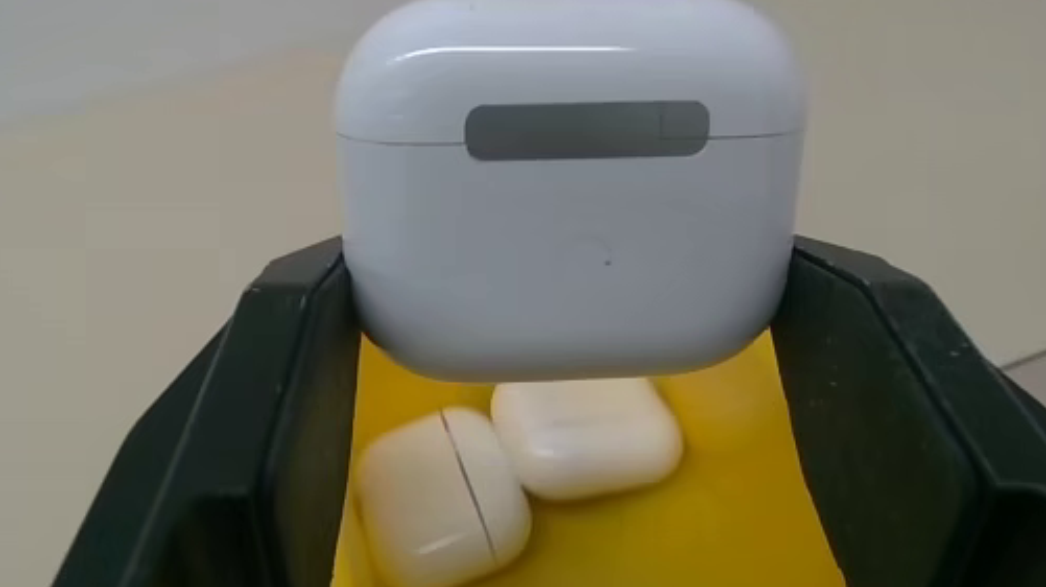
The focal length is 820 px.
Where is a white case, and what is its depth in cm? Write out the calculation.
Location: (573, 186)
Opposite edges: (341, 185), (796, 185)
Apparent size = 796 - 341 = 455 px
Physical size ≈ 4.7 cm
Depth = focal length × physical size / apparent size = 820 × 4.7 / 455 = 8.5 cm
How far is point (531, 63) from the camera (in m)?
0.079
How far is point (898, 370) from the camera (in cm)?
6.8
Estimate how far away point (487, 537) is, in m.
0.212
